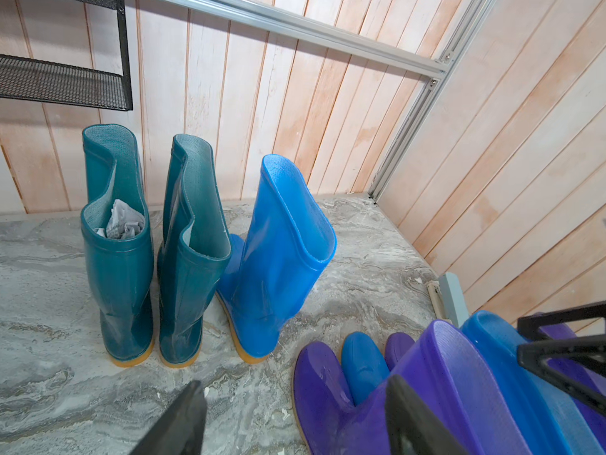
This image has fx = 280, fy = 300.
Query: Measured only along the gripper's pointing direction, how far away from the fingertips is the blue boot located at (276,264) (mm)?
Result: Around 202 mm to go.
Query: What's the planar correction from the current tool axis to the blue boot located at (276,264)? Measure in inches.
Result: The sideways and vertical offset from the gripper's axis to the blue boot located at (276,264) is 0.9 in left and 3.4 in down.
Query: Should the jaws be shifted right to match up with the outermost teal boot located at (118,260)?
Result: no
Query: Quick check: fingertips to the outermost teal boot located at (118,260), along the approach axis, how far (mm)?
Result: That'd be 128 mm.
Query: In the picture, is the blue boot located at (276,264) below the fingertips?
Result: No.
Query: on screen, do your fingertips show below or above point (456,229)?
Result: In the image, the fingertips are below point (456,229).
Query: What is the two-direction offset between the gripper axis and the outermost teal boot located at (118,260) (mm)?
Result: It's 143 mm left and 35 mm down in the gripper's frame.
